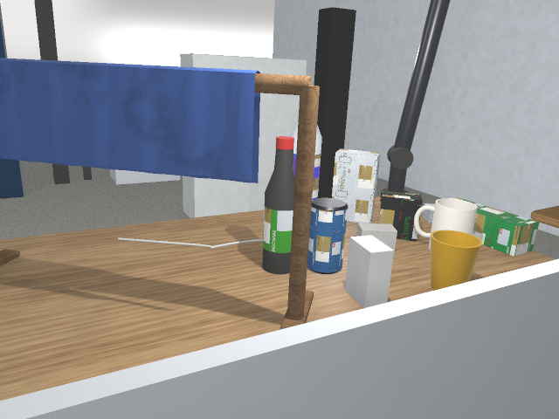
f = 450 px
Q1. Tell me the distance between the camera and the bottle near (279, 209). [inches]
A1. About 29.0 inches from the camera.

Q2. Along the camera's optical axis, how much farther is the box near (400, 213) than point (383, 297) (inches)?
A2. Something like 10.6 inches.

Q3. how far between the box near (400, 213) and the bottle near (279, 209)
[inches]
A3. ~12.9 inches

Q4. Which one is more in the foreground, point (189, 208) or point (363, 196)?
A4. It's point (363, 196).

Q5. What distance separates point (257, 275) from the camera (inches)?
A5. 30.1 inches, roughly.

